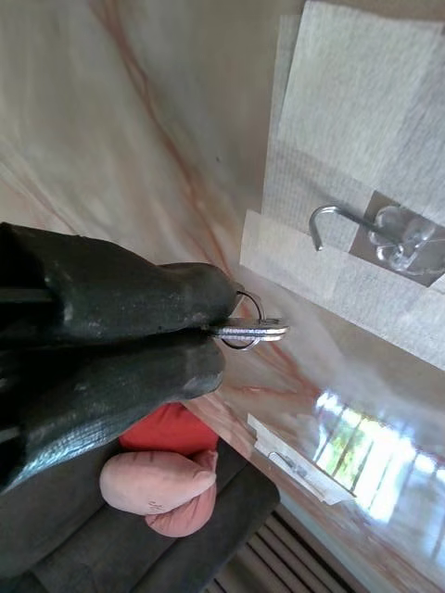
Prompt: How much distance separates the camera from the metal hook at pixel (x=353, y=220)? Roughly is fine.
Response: approximately 100 millimetres

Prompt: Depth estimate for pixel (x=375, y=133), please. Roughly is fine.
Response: approximately 79 millimetres

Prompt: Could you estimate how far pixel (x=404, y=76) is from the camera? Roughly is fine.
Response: approximately 68 millimetres

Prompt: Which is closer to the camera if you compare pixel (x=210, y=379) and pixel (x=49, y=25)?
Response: pixel (x=210, y=379)

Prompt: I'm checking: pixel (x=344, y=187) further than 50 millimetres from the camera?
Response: yes

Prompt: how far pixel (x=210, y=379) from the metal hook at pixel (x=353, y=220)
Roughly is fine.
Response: approximately 56 millimetres

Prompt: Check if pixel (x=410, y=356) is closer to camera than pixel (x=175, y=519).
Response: yes

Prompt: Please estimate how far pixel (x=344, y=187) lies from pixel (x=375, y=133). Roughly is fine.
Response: approximately 17 millimetres

